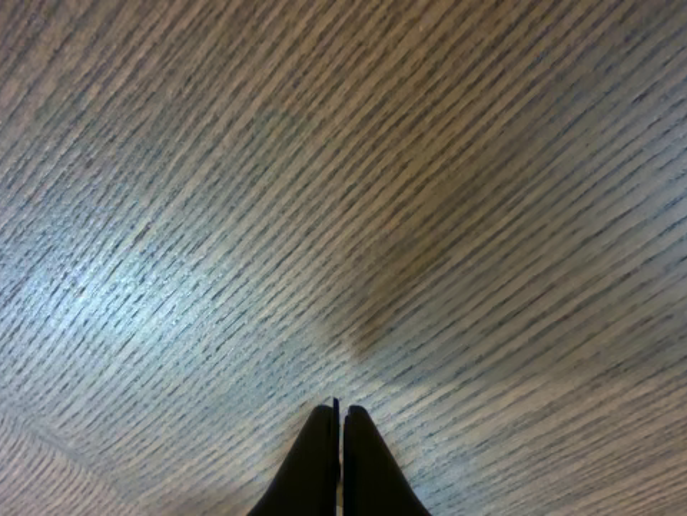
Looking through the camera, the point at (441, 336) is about 10.2 centimeters away.
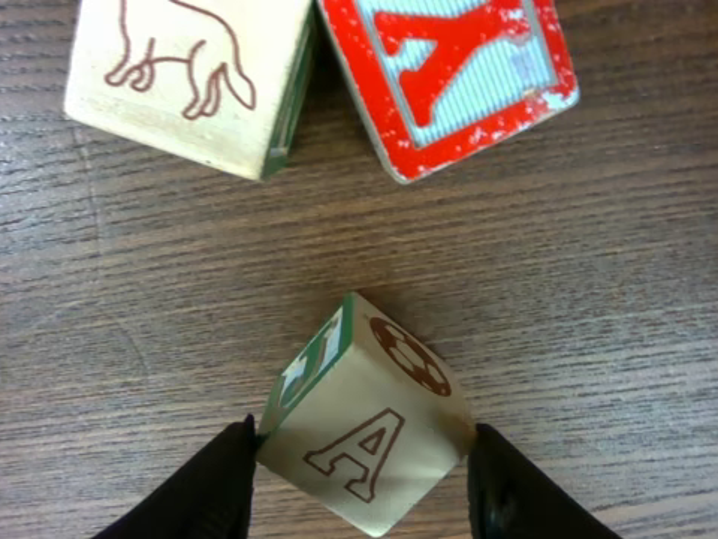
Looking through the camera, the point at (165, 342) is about 11.2 centimeters away.
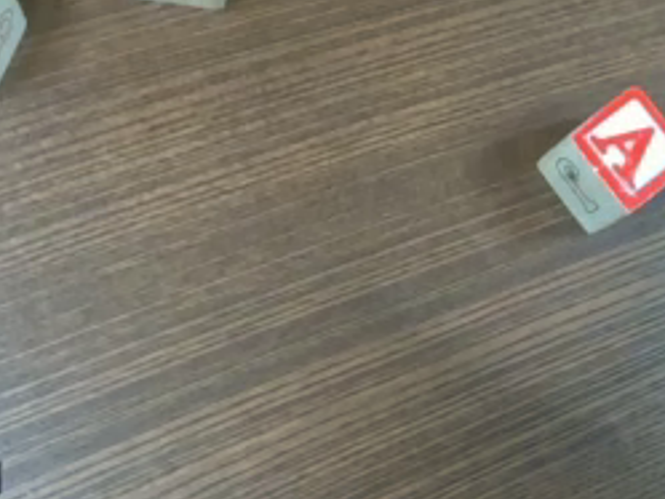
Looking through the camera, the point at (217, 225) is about 26.1 centimeters away.
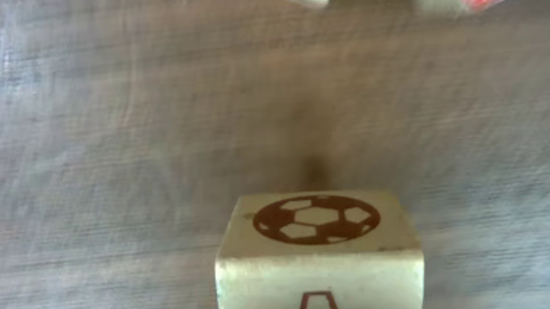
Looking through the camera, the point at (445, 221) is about 11.1 centimeters away.
